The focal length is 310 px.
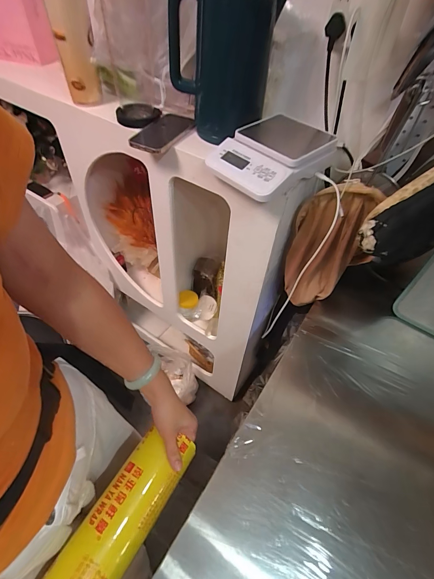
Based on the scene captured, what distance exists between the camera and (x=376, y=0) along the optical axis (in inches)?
18.15

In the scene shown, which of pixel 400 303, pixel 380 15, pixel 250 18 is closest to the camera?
pixel 380 15

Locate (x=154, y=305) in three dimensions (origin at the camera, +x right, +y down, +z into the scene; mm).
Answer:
(-242, 64, 1199)

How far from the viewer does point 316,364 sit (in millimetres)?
633

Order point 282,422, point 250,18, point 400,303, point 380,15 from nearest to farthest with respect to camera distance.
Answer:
point 380,15
point 250,18
point 400,303
point 282,422

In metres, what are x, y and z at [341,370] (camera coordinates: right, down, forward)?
(0.245, 0.159, 0.610)

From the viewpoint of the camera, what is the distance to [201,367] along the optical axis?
4.442 feet

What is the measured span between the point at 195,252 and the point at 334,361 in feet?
2.13

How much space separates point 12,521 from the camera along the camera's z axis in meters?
0.29

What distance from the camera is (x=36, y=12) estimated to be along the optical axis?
87.6 centimetres

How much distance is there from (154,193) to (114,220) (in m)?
0.44

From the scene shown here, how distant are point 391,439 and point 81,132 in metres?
1.24

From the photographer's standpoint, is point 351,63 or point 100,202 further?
point 100,202

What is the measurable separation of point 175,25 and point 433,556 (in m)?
1.55

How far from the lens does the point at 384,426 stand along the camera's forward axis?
0.93 m

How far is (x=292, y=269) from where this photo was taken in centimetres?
70.7

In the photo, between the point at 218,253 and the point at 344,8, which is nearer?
the point at 344,8

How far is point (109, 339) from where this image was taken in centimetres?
39.4

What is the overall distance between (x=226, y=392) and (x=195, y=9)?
1.24 meters

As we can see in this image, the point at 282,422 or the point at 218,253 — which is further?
the point at 282,422

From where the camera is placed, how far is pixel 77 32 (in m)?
0.67

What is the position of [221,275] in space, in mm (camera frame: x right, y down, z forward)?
(16, -50, 1100)

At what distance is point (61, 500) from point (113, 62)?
828 millimetres
